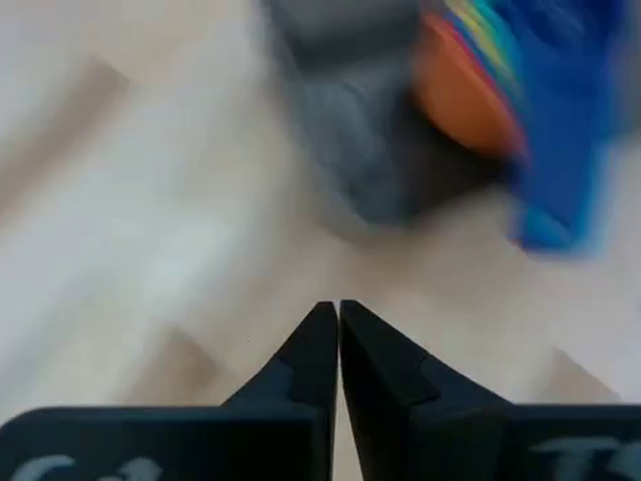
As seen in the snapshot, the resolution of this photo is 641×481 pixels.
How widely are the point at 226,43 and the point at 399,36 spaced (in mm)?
99

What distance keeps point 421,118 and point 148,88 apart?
0.486 feet

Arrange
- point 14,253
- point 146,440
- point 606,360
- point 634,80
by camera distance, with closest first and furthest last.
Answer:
point 146,440, point 14,253, point 606,360, point 634,80

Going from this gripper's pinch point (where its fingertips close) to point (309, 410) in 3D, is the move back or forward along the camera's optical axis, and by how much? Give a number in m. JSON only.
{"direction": "back", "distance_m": 0.074}

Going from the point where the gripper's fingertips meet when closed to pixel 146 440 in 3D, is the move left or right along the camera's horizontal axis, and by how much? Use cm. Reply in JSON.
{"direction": "left", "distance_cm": 1.8}

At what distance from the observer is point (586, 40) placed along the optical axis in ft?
0.539

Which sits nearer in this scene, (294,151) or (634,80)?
(294,151)

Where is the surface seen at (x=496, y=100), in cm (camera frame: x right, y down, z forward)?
(7.3, -5.8, 18.4)

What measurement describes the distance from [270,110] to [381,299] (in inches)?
4.55

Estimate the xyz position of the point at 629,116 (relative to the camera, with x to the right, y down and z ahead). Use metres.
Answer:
(0.183, -0.073, 0.265)

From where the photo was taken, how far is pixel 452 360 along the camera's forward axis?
0.726ft

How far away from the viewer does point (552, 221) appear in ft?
0.545

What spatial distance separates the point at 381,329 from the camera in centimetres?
8.7

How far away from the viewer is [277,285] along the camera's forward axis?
0.703 feet

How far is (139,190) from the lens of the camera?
21.2cm

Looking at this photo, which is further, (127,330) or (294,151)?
(294,151)

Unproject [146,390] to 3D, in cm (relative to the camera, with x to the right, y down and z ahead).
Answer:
(-8.1, 7.0, 19.5)

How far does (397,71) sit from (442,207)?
0.082 meters

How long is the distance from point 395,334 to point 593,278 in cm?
20.6

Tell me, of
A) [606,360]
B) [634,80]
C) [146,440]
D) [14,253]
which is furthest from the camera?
[634,80]

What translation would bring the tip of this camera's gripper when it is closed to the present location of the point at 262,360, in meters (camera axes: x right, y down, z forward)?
(-0.032, 0.037, 0.097)

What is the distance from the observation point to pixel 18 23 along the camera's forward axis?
218mm

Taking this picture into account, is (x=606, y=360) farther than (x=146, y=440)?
Yes

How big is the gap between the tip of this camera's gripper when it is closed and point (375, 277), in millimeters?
116

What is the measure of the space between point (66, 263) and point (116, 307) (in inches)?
1.29

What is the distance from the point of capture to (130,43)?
0.741 ft

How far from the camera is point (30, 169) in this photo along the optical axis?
206mm
